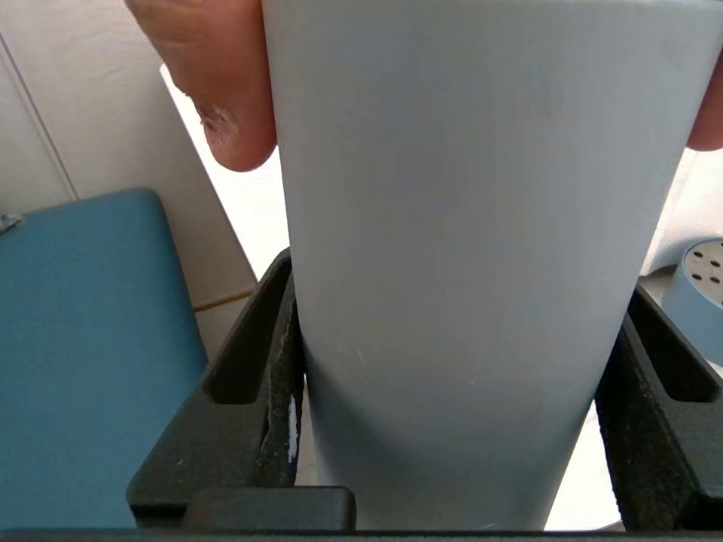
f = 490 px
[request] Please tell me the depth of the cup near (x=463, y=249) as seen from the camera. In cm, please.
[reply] Approx. 6.8 cm
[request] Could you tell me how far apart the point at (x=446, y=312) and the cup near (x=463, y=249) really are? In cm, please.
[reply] Approx. 1.1 cm
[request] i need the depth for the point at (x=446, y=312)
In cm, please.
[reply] Approx. 7.4 cm
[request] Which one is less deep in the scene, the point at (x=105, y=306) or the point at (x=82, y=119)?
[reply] The point at (x=105, y=306)
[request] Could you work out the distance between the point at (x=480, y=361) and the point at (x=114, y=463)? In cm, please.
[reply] Approx. 69.4 cm
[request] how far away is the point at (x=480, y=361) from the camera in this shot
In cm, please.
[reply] Approx. 7.8 cm
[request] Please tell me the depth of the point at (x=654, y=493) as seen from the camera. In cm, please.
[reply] Approx. 7.6 cm
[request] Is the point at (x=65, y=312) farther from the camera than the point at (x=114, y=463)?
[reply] Yes
